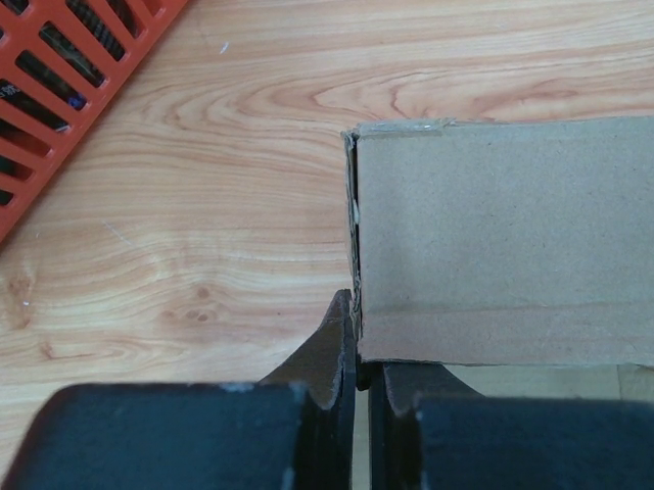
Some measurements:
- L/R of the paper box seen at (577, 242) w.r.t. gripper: Right.
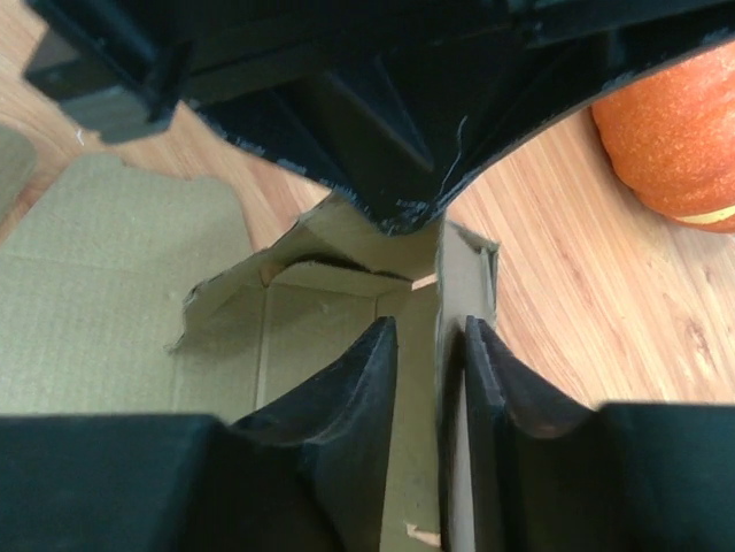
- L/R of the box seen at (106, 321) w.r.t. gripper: Left.
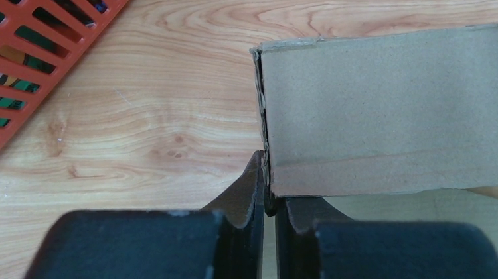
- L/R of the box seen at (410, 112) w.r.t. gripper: Right.
